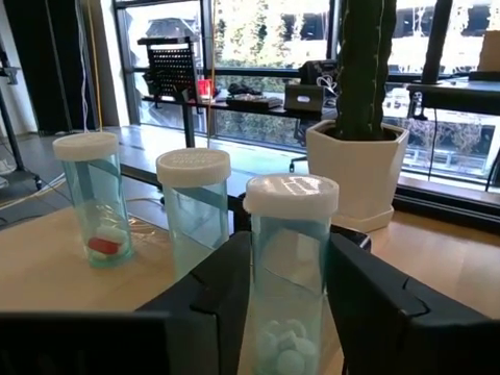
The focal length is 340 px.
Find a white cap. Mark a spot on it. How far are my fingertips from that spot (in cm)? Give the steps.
Where the fingertips would meet: at (290, 249), depth ≈ 11.0 cm
White cap: at (294, 197), depth ≈ 8.6 cm
Ahead = object depth - fingertip depth = 8.6 - 11.0 = -2.4 cm
Right of the fingertips ≈ -0.1 cm
Down from the fingertips ≈ -1.7 cm
Total distance = sqrt(ahead^2 + right^2 + down^2) = sqrt((-2.4)^2 + (-0.1)^2 + (-1.7)^2) = 2.9 cm
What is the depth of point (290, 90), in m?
1.92
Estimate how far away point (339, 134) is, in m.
0.49
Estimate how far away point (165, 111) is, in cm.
436.1
